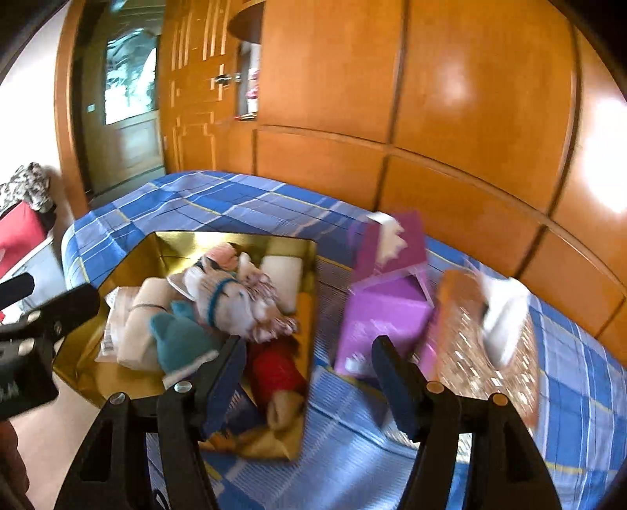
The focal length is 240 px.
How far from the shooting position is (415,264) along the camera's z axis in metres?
0.140

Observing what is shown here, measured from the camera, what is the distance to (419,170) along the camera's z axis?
1.397 feet

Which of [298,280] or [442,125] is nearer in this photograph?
[298,280]

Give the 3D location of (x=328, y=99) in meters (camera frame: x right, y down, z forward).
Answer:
(0.044, -0.394, 0.439)

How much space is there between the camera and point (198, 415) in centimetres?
6.0

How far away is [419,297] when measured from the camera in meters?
0.152

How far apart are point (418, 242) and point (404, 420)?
12.4cm

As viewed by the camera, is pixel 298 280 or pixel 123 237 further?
pixel 123 237

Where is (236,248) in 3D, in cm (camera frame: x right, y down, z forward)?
(-10.7, -3.7, 34.2)

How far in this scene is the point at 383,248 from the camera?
0.561 ft

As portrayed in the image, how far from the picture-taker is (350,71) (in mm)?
374

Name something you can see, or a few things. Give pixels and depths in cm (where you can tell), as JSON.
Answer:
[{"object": "teal plush", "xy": [184, 341], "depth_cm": 17.4}, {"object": "purple tissue box", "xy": [388, 309], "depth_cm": 15.9}, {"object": "blue cord", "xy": [213, 303]}, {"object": "glittery gold tissue box", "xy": [470, 345], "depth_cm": 14.3}, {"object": "rolled white cloth", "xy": [137, 333], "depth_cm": 18.0}, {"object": "gold tin tray", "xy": [235, 239], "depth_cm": 33.5}]

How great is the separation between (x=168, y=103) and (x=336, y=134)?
1555mm

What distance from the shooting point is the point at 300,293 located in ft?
1.024

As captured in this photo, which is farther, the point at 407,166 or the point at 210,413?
the point at 407,166

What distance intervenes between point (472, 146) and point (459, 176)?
7.1 centimetres

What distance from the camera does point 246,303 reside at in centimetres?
19.6

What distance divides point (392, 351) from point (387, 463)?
0.494 ft
